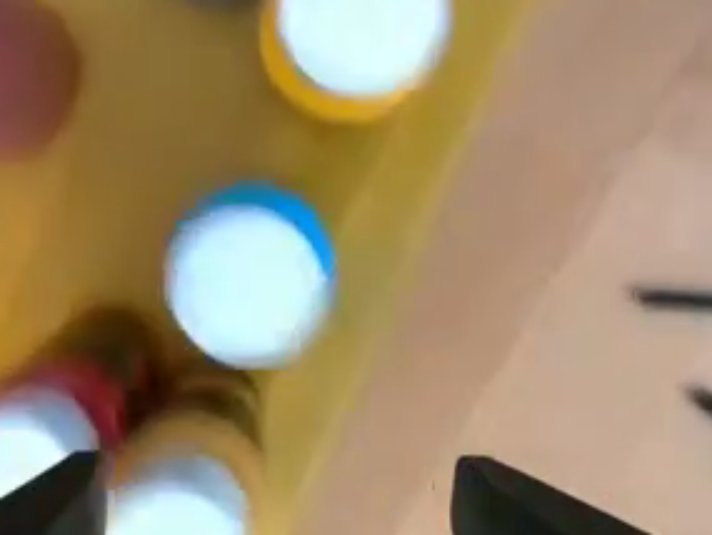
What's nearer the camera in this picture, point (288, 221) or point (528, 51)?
Point (288, 221).
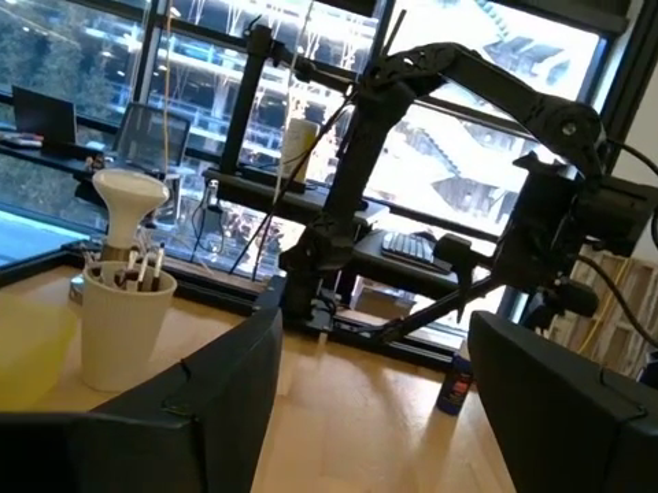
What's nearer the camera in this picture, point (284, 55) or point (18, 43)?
Point (284, 55).
